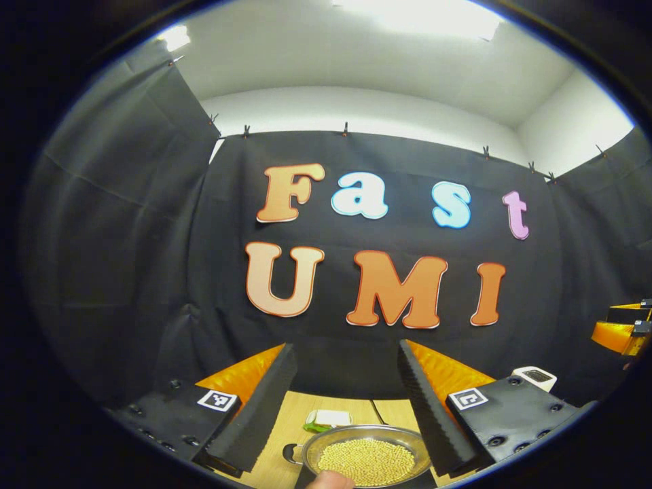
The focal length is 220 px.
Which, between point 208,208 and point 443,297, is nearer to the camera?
point 443,297

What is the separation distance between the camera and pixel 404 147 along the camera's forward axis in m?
0.672

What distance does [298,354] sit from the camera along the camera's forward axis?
2.028 feet

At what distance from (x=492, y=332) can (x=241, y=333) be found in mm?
908

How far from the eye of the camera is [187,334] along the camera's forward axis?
0.666 m

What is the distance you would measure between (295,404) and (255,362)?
620 millimetres

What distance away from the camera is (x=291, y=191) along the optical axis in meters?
0.675

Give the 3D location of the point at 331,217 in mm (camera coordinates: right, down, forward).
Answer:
(17, -92, 642)

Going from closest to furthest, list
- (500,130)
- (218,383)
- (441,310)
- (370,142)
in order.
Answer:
(218,383)
(441,310)
(370,142)
(500,130)

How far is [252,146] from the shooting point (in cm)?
75.5

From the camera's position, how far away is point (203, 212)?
27.88 inches

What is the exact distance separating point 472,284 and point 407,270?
0.786 ft

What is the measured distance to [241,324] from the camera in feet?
2.157

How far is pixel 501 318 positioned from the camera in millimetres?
542

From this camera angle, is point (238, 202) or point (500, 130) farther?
point (500, 130)

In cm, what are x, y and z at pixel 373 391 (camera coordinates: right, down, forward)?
(15.1, 57.9, 56.6)

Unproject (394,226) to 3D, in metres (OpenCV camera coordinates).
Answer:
(0.203, -0.061, 0.615)

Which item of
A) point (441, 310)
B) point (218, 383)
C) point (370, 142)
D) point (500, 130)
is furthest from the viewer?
point (500, 130)

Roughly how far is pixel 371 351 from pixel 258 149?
919mm

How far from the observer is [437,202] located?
606 mm

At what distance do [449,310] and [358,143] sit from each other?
729mm

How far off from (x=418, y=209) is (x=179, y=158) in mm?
1025
